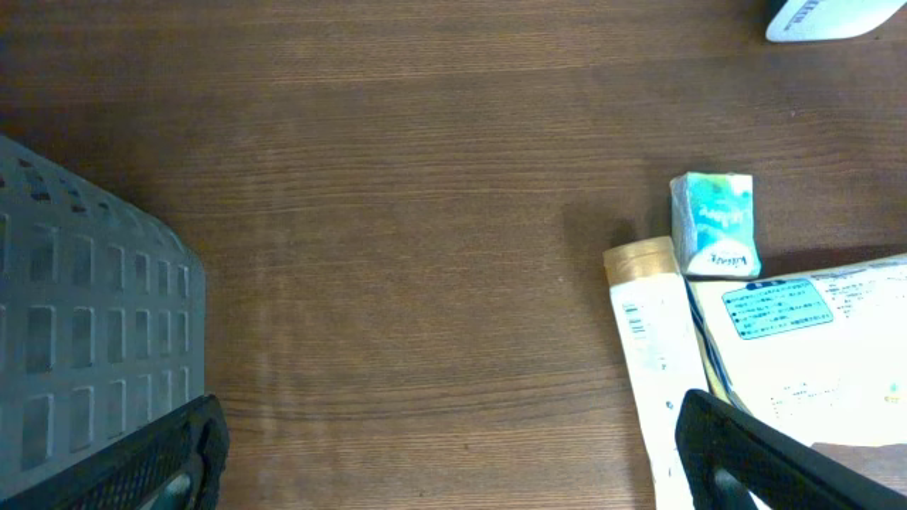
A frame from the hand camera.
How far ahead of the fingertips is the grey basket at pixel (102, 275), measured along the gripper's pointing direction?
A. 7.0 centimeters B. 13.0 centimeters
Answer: B.
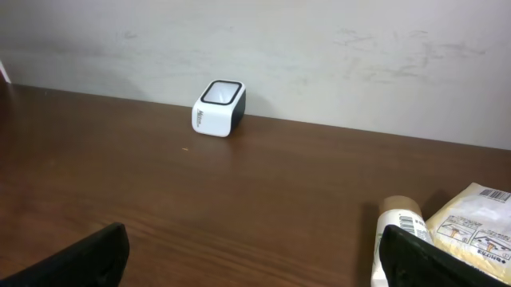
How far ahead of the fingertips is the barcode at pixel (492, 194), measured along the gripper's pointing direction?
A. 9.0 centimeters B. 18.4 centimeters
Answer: B.
